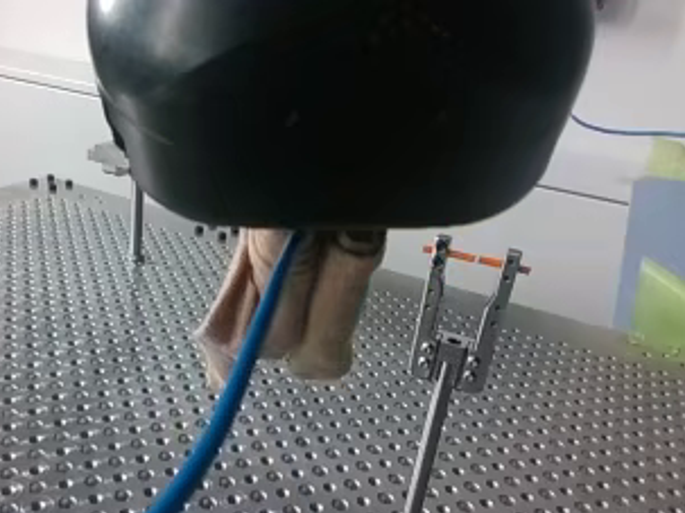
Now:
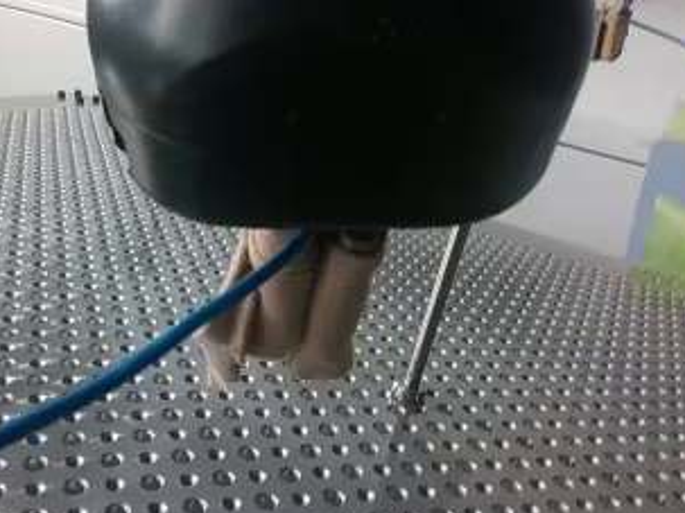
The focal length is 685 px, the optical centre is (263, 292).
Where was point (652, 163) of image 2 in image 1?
[634, 203]
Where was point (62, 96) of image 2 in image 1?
[34, 183]
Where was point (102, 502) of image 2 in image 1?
out of view
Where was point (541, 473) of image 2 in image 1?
out of view
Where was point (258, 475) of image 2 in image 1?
out of view
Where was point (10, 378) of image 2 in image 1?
out of view
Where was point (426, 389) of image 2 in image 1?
out of view
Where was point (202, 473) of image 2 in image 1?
out of view
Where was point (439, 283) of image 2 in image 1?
[420, 455]
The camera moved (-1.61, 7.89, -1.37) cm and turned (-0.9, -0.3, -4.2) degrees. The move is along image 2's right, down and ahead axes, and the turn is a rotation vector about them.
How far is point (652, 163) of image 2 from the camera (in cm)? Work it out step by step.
Match in image 1: (634, 203)
Lens distortion: small
Without the rotation = (634, 203) rotated by (0.9, 0.3, 4.2) degrees = (645, 219)
Parallax in y = 219 - 163 = 56 px
Pixels from centre = 219 - 292 = -73 px
Depth = (focal length * move down - pixels from centre * move ahead) / parallax = (685 * 7.89 - (-73) * (-1.37)) / 56 = (5404.65 - 100.01) / 56 = 5304.64 / 56 = 94.7 cm
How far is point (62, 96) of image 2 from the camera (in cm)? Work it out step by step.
Match in image 1: (34, 183)
Lens distortion: small
Without the rotation = (34, 183) rotated by (0.9, 0.3, 4.2) degrees = (46, 156)
Parallax in y = 156 - 96 = 60 px
Pixels from centre = 156 - 292 = -136 px
Depth = (focal length * move down - pixels from centre * move ahead) / parallax = (685 * 7.89 - (-136) * (-1.37)) / 60 = (5404.65 - 186.32) / 60 = 5218.33 / 60 = 87.0 cm
